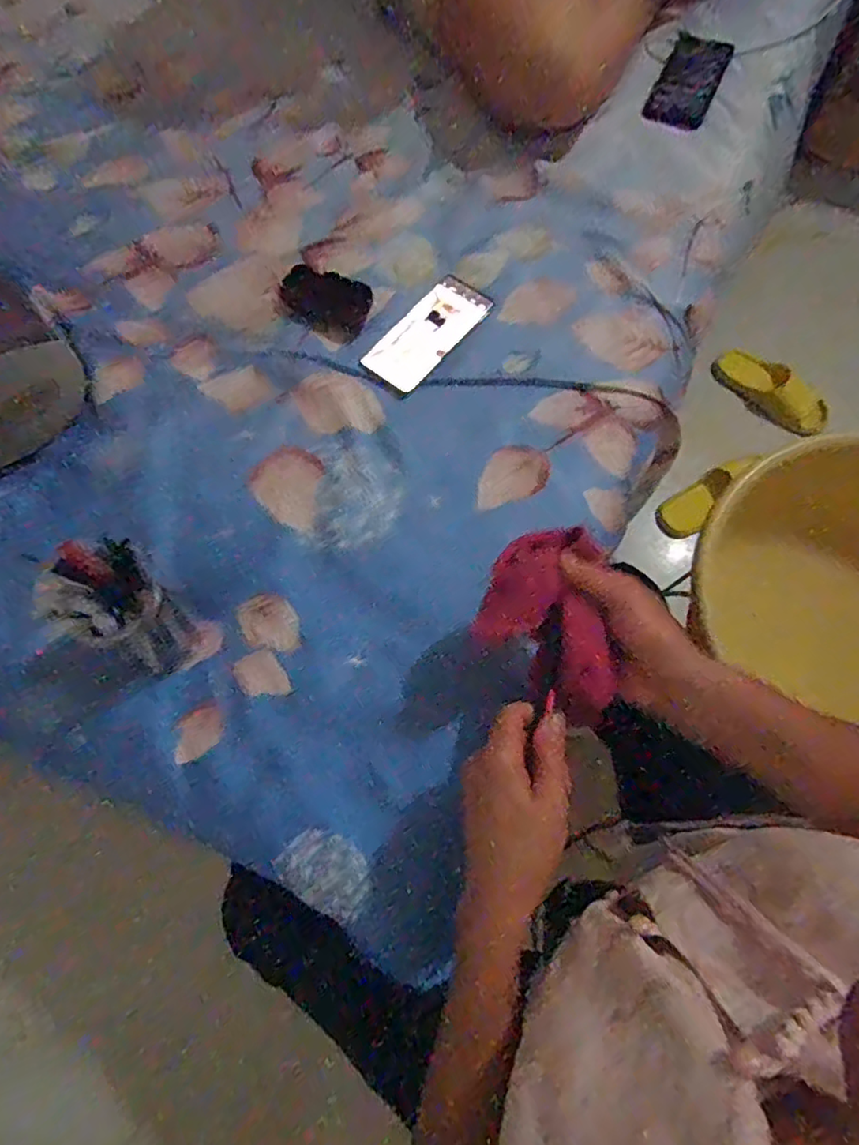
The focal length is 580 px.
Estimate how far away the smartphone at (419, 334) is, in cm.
67.6
